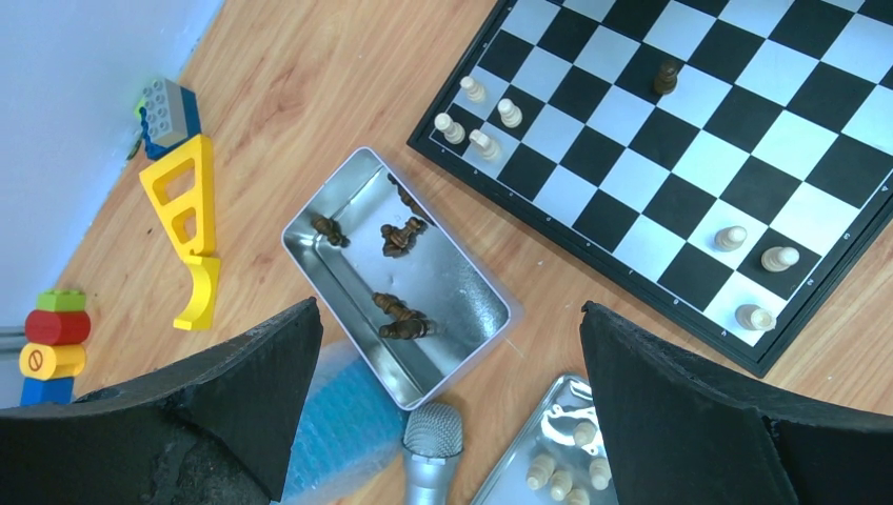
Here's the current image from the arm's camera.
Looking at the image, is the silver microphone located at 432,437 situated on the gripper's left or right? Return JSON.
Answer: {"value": "left"}
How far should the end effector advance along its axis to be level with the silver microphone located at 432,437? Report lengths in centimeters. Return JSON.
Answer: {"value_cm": 2.8}
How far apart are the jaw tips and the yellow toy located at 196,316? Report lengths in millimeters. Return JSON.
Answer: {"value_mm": 408}
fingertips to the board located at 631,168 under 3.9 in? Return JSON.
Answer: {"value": false}
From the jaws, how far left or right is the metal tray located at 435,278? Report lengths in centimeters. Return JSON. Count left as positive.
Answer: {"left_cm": 1.6}
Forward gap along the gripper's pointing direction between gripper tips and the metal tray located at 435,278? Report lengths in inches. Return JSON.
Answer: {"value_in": 6.0}
